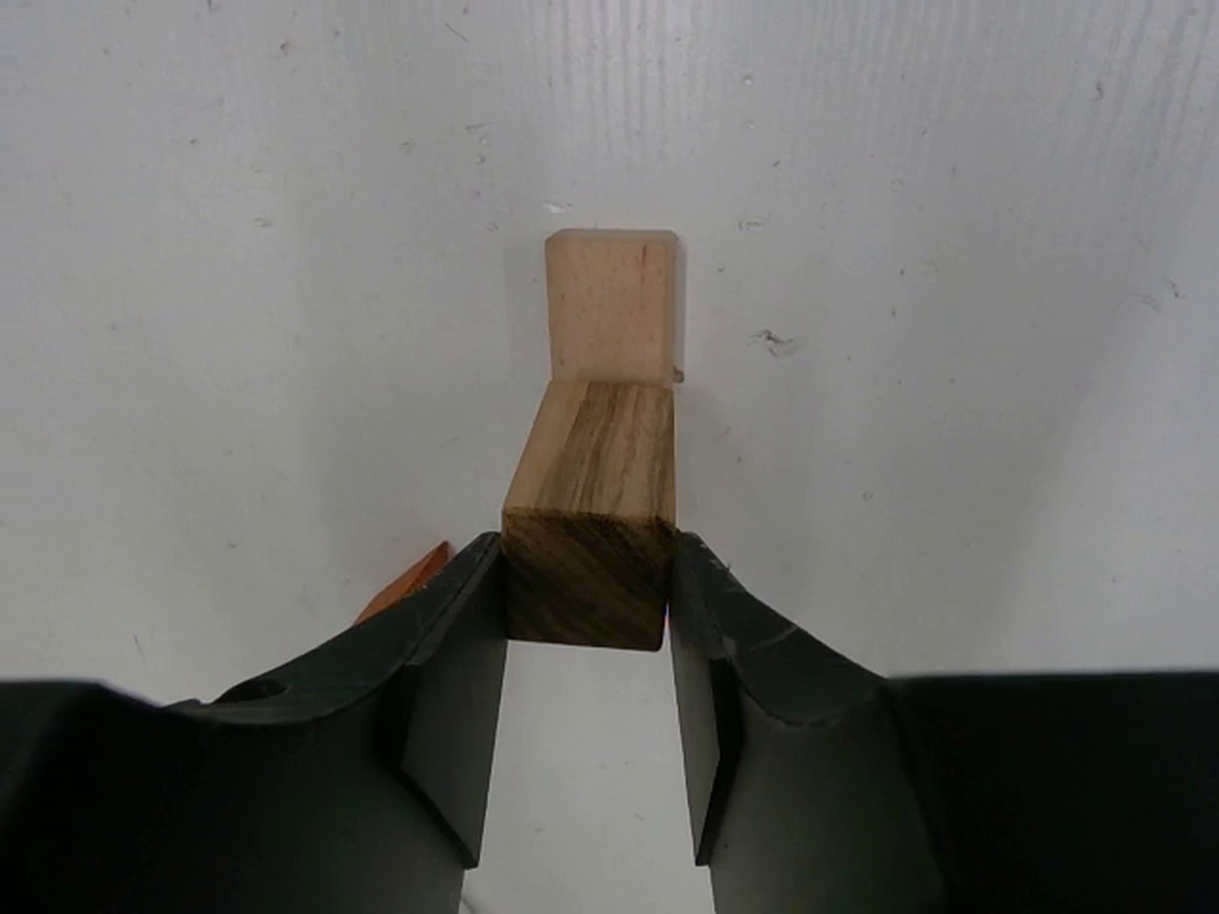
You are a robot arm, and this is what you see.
the brown wooden block at (x=591, y=534) grasp width (centimeters):
3
